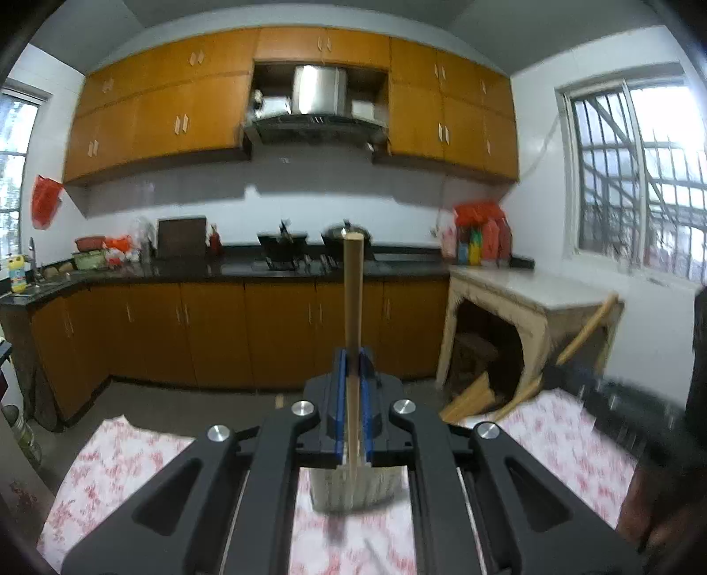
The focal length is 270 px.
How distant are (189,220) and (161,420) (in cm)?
134.5

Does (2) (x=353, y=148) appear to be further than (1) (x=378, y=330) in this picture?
Yes

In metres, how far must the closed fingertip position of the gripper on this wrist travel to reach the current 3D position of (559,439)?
0.621

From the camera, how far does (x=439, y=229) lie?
207.9cm

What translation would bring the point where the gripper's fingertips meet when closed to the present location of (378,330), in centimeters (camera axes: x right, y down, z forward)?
(15.0, 20.6, 142.0)

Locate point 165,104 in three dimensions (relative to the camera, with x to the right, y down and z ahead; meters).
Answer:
(-1.203, -1.186, 1.128)

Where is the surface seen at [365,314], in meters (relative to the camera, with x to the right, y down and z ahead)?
(0.070, 0.144, 1.507)

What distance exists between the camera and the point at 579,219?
129.6 centimetres

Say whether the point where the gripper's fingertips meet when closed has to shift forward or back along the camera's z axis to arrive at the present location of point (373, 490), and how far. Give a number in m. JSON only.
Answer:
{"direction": "forward", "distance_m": 0.171}

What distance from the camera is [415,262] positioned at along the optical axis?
1.847 m

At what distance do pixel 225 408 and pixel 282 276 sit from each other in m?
0.842

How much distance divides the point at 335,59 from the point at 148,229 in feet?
5.852

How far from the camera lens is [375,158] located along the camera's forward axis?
5.866ft

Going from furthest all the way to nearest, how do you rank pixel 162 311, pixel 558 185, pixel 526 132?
1. pixel 526 132
2. pixel 558 185
3. pixel 162 311

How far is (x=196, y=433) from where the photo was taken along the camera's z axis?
3.594 ft

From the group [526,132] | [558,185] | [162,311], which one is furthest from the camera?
[526,132]

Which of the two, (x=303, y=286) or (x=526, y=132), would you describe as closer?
(x=303, y=286)

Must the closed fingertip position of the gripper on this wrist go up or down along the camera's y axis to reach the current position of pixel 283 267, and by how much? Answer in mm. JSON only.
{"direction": "up", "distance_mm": 154}

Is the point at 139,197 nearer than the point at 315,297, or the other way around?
the point at 315,297

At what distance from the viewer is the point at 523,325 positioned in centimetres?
90.7

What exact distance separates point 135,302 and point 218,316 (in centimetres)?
55.7

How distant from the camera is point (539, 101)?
1.306 metres

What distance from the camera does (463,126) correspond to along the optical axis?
1.546 meters

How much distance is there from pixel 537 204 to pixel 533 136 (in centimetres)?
55.5

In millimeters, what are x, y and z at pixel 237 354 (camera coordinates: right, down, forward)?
(-651, 370, 1417)

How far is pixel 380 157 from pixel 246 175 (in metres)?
0.948

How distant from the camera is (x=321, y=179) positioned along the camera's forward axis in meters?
1.820
